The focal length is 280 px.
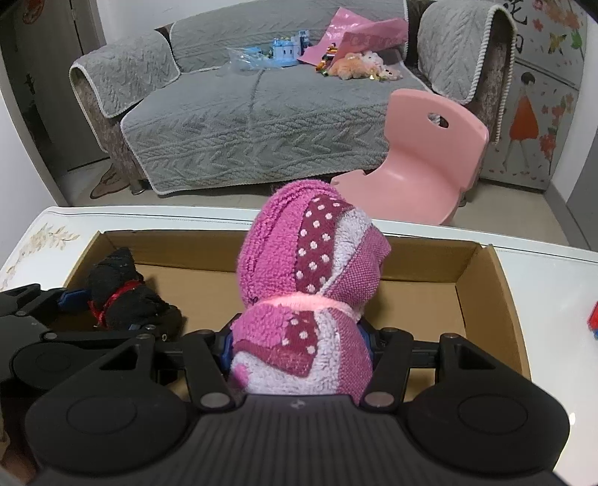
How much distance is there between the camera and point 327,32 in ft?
2.988

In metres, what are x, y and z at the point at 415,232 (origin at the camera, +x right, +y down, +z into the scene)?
(0.107, -0.019, 0.234)

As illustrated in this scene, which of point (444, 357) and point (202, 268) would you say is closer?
point (444, 357)

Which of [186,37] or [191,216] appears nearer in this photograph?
[191,216]

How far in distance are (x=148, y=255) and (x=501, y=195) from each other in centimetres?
126.3

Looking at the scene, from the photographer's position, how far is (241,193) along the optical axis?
3.366 ft

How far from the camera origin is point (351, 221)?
4.32 inches

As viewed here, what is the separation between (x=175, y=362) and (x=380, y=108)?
0.809m

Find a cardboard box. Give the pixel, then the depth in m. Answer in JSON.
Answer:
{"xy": [482, 277], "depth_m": 0.160}

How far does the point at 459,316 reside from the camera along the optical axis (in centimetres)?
17.6

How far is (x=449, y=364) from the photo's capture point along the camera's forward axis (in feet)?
0.226

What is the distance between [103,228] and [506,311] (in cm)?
41.3

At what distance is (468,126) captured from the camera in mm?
434

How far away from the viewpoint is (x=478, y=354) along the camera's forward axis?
71 mm

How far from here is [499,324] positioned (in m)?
0.134

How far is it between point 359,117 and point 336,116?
68 mm

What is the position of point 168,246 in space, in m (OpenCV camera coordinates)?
(-0.106, -0.006, 0.213)
